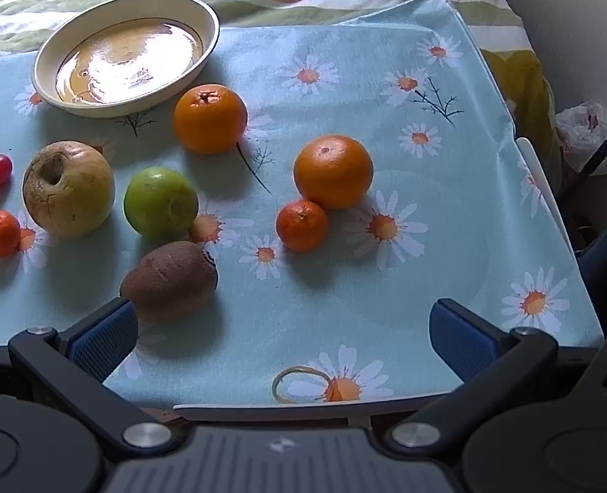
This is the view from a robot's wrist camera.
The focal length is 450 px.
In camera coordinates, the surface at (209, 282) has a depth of 29.2cm.
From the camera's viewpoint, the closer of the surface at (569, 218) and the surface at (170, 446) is the surface at (170, 446).
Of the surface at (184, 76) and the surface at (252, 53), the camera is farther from the surface at (252, 53).
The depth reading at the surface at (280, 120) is 39.7cm.
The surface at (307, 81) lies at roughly 42.3cm from the camera.
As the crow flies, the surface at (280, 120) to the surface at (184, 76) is 9.4cm.
